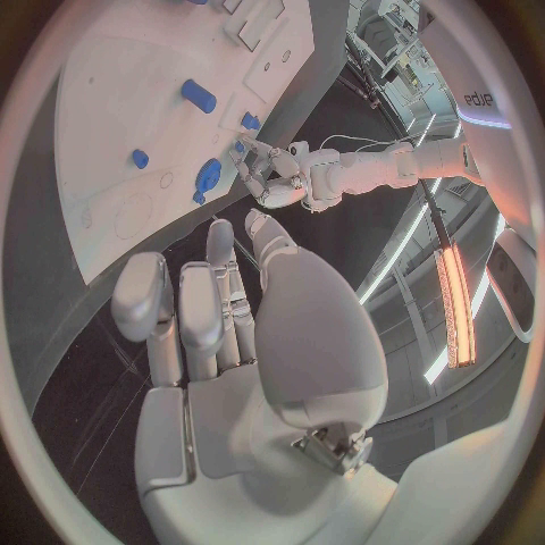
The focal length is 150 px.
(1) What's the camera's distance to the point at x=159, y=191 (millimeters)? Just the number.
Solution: 187
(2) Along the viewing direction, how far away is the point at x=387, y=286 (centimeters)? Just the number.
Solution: 229.8
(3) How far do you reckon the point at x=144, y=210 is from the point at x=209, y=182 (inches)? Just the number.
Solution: 5.2
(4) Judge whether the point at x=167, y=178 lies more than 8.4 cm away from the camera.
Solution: yes
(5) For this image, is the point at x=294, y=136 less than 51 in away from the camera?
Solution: yes
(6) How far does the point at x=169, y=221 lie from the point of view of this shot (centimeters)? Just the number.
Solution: 26.6
